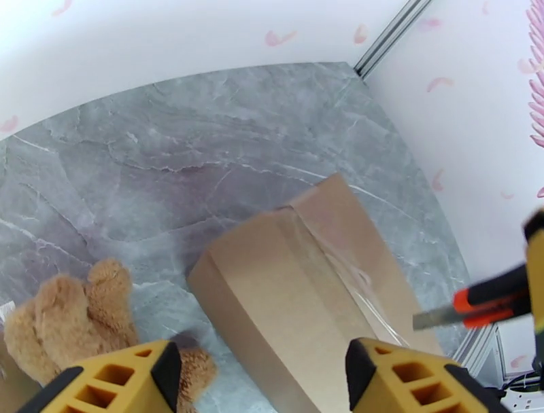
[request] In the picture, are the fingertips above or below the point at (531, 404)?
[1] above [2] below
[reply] [1] above
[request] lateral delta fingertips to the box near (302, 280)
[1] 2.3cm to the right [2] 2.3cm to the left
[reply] [1] 2.3cm to the right
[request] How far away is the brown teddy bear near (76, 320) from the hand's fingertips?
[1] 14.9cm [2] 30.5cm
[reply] [1] 14.9cm
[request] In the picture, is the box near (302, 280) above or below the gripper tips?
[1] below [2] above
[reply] [2] above
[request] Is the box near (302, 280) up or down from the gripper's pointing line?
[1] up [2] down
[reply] [2] down
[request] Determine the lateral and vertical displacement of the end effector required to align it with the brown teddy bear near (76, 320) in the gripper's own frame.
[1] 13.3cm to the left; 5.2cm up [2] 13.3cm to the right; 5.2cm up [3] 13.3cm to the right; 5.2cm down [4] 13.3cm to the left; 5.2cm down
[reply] [4] 13.3cm to the left; 5.2cm down
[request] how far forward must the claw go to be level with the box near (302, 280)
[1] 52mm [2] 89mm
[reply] [2] 89mm
